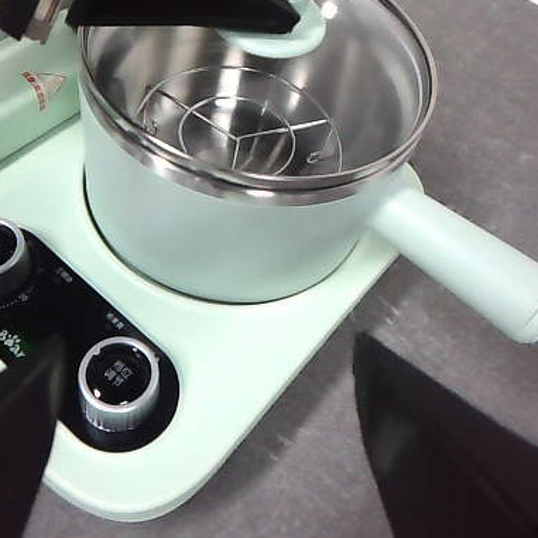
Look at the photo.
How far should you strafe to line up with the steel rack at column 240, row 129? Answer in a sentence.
It's 1.7 cm right.
